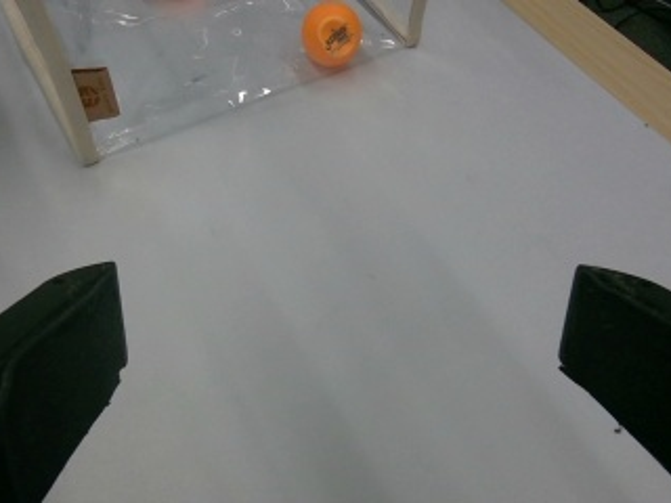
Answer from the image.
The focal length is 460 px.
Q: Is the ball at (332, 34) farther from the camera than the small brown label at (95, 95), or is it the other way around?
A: the ball
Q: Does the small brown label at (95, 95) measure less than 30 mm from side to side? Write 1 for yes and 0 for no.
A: 1
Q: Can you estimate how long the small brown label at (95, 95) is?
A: around 28 mm
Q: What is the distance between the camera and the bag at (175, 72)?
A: around 311 mm
